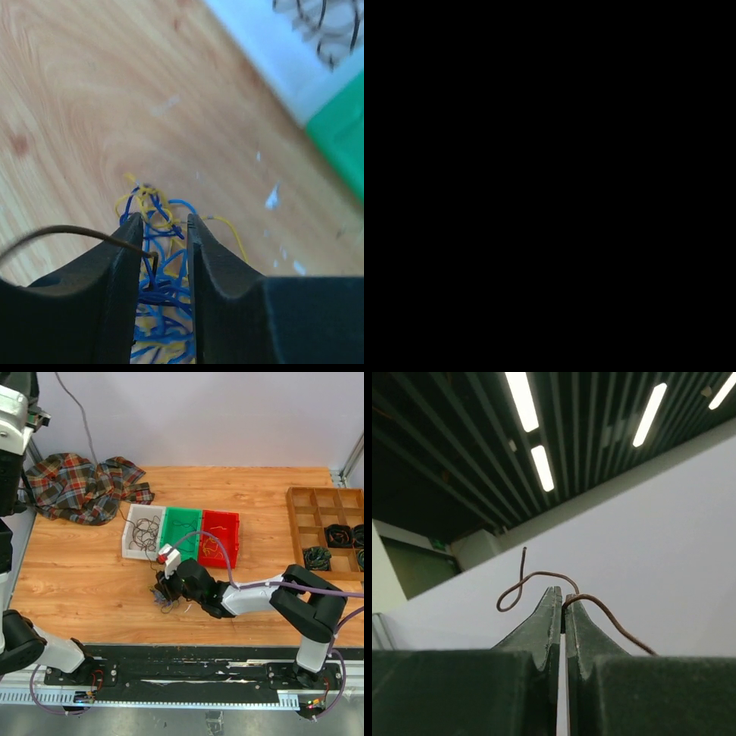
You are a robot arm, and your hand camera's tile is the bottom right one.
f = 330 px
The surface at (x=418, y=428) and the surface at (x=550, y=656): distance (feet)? Around 7.5 feet.
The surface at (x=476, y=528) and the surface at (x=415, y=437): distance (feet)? Around 5.8 feet.
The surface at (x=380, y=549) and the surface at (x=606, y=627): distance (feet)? Around 3.6 feet.
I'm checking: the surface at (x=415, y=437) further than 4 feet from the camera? Yes.
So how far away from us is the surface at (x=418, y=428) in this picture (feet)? Around 6.8 feet.
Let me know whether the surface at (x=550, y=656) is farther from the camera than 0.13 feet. Yes.
